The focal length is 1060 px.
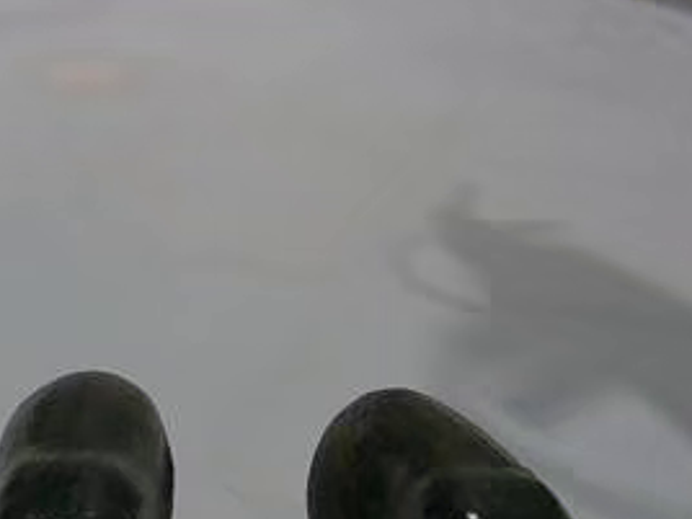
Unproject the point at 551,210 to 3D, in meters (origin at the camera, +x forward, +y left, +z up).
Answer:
(0.382, -0.069, 0.016)

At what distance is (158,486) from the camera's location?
8.7 centimetres

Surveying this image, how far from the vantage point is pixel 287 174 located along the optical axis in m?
0.391

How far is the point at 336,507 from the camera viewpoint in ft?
0.312

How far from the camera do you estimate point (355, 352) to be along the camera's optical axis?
282mm

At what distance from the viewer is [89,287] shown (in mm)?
299

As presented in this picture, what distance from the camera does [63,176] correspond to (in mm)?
370

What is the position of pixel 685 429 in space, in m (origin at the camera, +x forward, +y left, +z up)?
(0.267, -0.080, -0.042)

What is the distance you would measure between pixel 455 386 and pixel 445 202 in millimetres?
118

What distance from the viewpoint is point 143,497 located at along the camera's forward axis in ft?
0.255

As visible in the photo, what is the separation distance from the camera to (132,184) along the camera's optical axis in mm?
369

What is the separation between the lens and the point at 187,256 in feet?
1.057

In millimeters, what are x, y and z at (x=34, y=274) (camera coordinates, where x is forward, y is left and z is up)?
(302, 91, -4)
